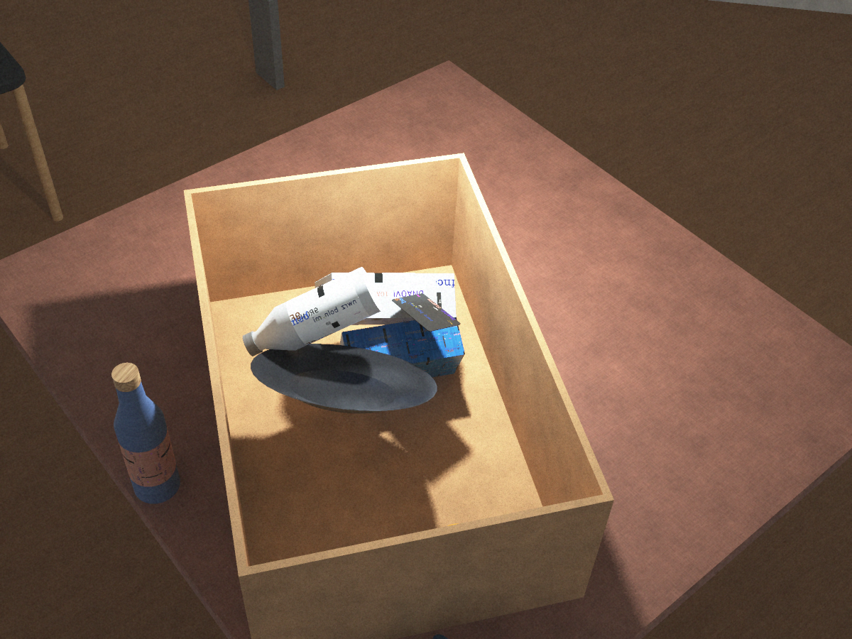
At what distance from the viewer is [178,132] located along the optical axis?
10.070 ft

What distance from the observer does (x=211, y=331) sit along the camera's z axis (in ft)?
4.063

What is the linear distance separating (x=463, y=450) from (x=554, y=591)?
247mm

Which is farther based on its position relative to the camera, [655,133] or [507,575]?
[655,133]

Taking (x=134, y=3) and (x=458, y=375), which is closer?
(x=458, y=375)

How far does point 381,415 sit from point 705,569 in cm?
47.2

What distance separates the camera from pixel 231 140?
120.10 inches

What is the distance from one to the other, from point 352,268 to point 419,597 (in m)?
0.596

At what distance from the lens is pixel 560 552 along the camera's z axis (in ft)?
3.797

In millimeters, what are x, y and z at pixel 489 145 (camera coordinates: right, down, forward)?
(115, -315, 1853)

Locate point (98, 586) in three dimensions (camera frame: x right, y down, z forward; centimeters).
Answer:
(-66.1, 54.0, 207.3)

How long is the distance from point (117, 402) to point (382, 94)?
0.822m

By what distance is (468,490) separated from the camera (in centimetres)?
135.4

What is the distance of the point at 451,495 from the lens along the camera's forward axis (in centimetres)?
134.9

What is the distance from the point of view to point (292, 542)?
4.245 feet

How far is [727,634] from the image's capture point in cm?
205.0

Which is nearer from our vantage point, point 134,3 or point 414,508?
point 414,508

